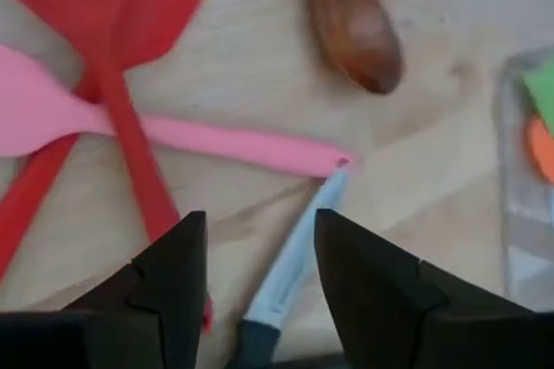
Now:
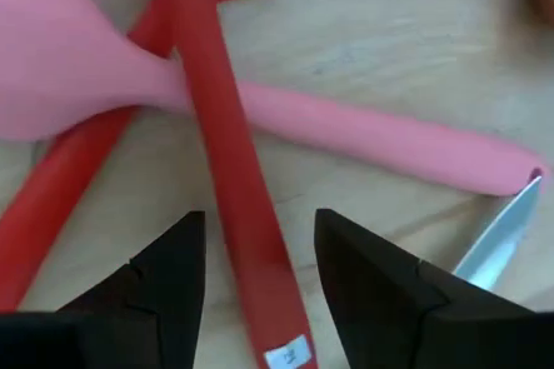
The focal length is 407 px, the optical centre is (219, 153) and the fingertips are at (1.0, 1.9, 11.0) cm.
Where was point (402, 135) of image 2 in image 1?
[249, 142]
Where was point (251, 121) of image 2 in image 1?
[152, 138]
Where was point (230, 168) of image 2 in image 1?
[138, 166]
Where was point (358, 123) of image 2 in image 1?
[219, 136]
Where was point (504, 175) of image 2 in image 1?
[322, 164]
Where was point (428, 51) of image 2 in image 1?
[264, 89]
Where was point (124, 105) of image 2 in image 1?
[72, 133]
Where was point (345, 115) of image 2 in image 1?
[211, 132]
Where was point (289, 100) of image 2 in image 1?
[174, 124]
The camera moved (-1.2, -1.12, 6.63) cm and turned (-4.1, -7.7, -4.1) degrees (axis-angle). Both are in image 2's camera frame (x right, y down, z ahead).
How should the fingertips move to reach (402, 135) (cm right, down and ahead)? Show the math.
Same point in image 1: (249, 142)
Lens distortion: small
With the camera's turn undone = (249, 142) rotated by (4.1, 7.7, 4.1) degrees = (307, 116)
Disparity in x = 307 - 402 = -95 px
Pixels from centre = 307 - 219 = 88 px
Depth = (focal length · move right - pixels from centre · move ahead) / disparity = (407 · (-1.2) - 88 · 6.63) / (-95) = (-488.4 - 583.44) / (-95) = -1071.84 / (-95) = 11.3 cm
Right of the camera = (x - centre x) · depth / focal length = (402 - 219) · 11.3 / 407 = 5.1 cm
Down from the camera = (y - centre y) · depth / focal length = (135 - 153) · 11.3 / 407 = -0.5 cm
Offset = (right, down, depth) - fingertips = (5.1, -0.5, 11.3) - (1.0, 1.9, 11.0) = (4.1, -2.4, 0.3) cm
Is that point where the fingertips would close? no
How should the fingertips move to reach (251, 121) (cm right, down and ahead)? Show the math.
Same point in image 1: (152, 138)
Lens distortion: small
With the camera's turn undone = (152, 138) rotated by (4.1, 7.7, 4.1) degrees = (209, 106)
Disparity in x = 209 - 251 = -42 px
Pixels from centre = 209 - 219 = -10 px
Depth = (focal length · move right - pixels from centre · move ahead) / disparity = (407 · (-1.2) - (-10) · 6.63) / (-42) = (-488.4 - (-66.3)) / (-42) = -422.1 / (-42) = 10.1 cm
Right of the camera = (x - centre x) · depth / focal length = (251 - 219) · 10.1 / 407 = 0.8 cm
Down from the camera = (y - centre y) · depth / focal length = (121 - 153) · 10.1 / 407 = -0.8 cm
Offset = (right, down, depth) - fingertips = (0.8, -0.8, 10.1) - (1.0, 1.9, 11.0) = (-0.2, -2.7, -0.9) cm
Is that point where the fingertips would close? no
